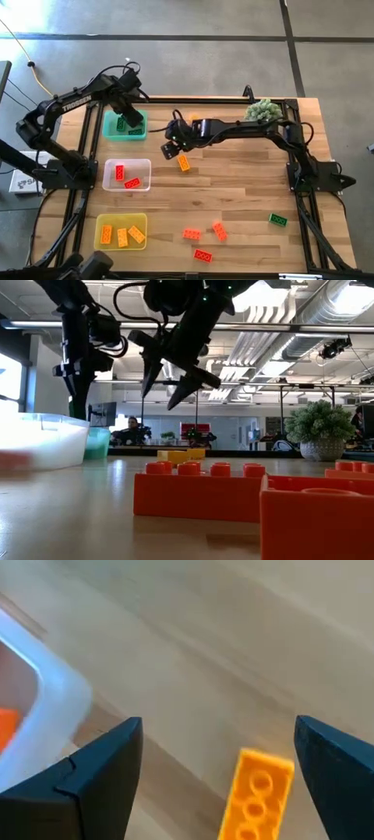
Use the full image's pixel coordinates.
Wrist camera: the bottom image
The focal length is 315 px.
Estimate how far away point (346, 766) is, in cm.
7.6
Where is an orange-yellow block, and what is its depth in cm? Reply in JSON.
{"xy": [257, 796], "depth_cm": 18.5}
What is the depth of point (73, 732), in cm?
24.3
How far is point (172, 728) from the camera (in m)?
0.225
